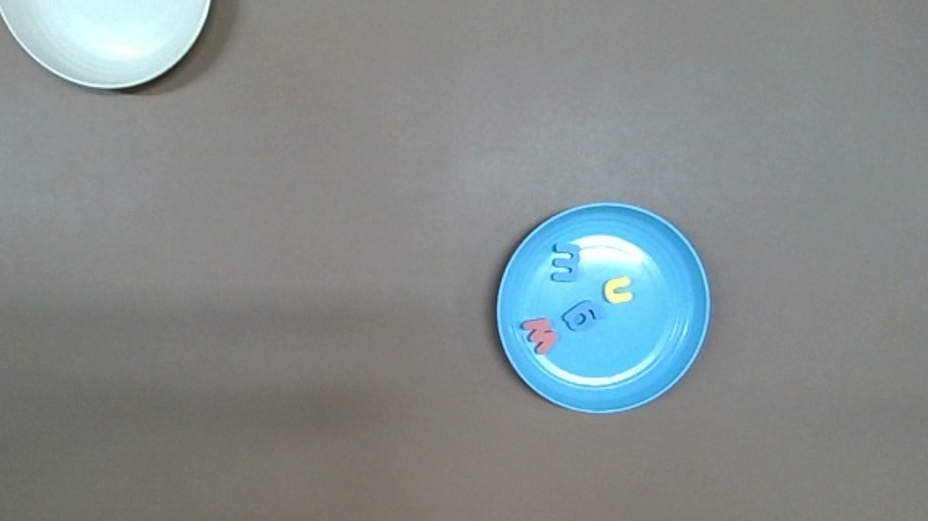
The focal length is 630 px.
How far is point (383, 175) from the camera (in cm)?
59.1
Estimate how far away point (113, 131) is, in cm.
59.0
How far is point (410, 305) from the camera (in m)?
0.608
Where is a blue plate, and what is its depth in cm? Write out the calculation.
Position in the image: (604, 294)
Endpoints: (497, 308), (709, 308)
Span in pixels = 709 - 497 = 212 px
Real span ~ 19.8 cm
Distance = focal length * real span / span in pixels = 630 * 19.8 / 212 = 58.8 cm
